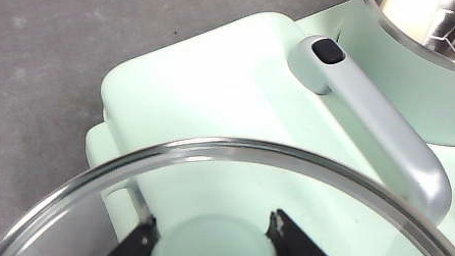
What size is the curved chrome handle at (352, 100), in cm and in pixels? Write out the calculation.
True size ≈ 13.7 cm
Edge pixels: (302, 40), (446, 212)
Size in pixels = √((446 - 302)² + (212 - 40)²) = 224 px
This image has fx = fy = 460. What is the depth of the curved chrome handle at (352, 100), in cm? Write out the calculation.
Distance from the camera = focal length · true size / size in pixels = 460 · 13.7 / 224 = 28.1 cm
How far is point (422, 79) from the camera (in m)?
0.296
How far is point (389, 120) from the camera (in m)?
0.270
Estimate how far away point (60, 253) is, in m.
0.153
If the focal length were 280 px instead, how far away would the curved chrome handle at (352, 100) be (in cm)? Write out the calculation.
Distance from the camera = focal length · true size / size in pixels = 280 · 13.7 / 224 = 17.1 cm
